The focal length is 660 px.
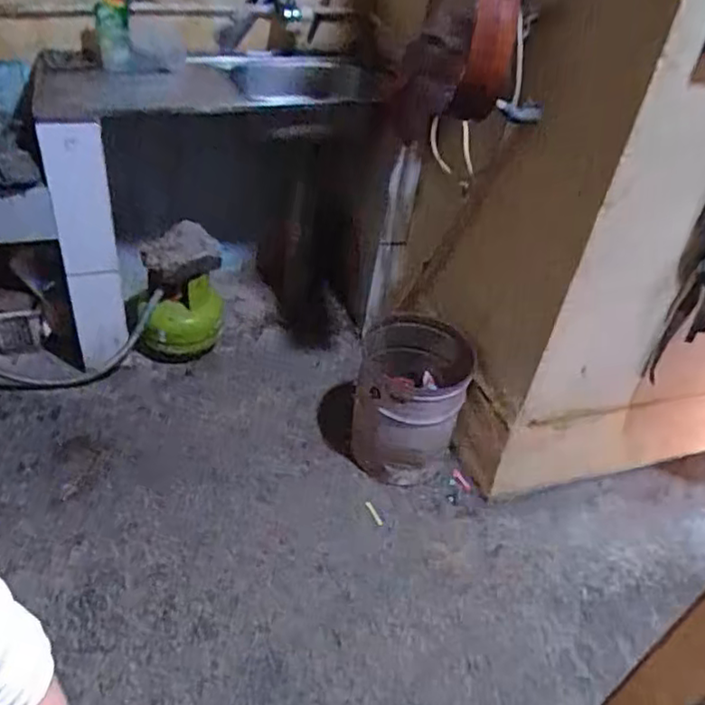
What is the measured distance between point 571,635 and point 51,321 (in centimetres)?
163.9

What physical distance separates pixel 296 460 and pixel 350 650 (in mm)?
519

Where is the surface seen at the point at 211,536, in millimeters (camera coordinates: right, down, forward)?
(-331, 430, 1542)

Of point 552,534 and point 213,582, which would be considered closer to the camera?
point 213,582

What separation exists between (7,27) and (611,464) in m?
2.257

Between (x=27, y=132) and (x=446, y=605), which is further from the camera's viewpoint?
(x=27, y=132)

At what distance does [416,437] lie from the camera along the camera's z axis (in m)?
1.602

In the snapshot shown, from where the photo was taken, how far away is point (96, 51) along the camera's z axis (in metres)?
2.123

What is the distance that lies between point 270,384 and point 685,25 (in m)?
1.283

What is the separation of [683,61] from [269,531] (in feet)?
4.248

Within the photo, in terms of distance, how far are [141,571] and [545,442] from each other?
1.022 metres

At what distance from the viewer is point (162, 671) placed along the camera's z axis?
1.307 metres

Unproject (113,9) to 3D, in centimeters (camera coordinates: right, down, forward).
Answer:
(-74.8, -107.4, 206.5)

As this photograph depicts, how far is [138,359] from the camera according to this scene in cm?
193.2

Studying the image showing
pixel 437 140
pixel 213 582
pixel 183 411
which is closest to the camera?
pixel 213 582

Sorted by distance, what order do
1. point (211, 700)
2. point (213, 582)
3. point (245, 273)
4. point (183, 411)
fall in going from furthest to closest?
point (245, 273) > point (183, 411) > point (213, 582) > point (211, 700)

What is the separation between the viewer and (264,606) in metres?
1.416

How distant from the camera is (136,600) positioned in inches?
56.24

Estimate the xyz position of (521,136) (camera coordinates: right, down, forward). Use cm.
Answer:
(38.6, -49.3, 151.0)

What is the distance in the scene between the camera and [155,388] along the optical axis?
6.276 ft

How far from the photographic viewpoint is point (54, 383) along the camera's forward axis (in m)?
1.865

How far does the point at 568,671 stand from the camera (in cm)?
135.9

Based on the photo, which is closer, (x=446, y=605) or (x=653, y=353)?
(x=446, y=605)
